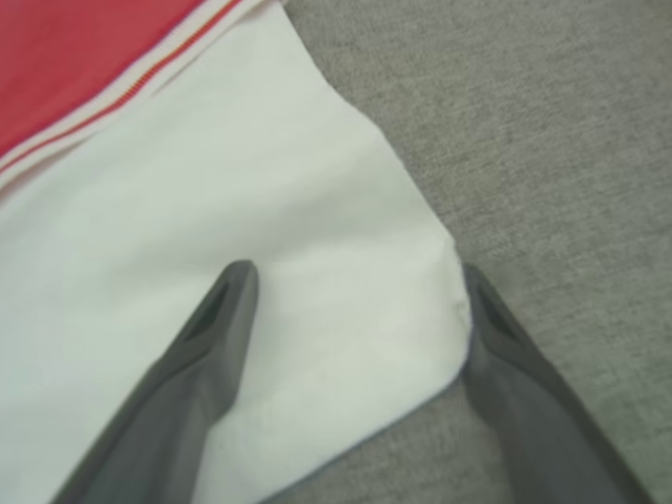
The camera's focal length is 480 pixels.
**Question:** how far away is the point at x=147, y=140 from the camera in this shot
A: 7.3 cm B: 37.1 cm C: 21.6 cm D: 12.5 cm
**Answer:** D

**Question:** How far is the point at x=441, y=214 from me, looking through this camera?
A: 10.4 cm B: 3.1 cm C: 5.7 cm D: 1.7 cm
**Answer:** A

**Question:** In the actual world, the point at x=147, y=140 is how far from the point at x=321, y=31?
A: 6.1 cm B: 8.9 cm
**Answer:** A

